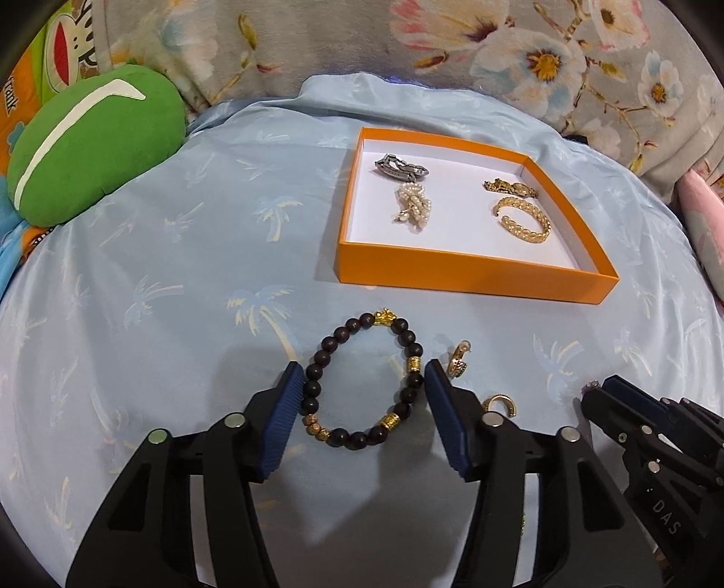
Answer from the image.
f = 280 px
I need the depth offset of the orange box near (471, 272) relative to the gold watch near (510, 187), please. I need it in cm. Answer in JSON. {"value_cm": -10.0}
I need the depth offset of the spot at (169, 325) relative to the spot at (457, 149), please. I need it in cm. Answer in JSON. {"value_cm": -13.9}
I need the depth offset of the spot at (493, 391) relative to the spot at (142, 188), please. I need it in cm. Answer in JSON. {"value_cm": -11.0}
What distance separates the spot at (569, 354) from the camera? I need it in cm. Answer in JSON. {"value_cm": 13.5}
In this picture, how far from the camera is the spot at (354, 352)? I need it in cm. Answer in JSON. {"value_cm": 13.4}
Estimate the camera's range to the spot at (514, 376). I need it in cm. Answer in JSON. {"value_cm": 12.7}
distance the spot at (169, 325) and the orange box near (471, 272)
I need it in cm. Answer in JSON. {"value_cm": 17.8}
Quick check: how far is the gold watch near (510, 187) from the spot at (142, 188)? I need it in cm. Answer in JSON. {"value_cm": 41.4}
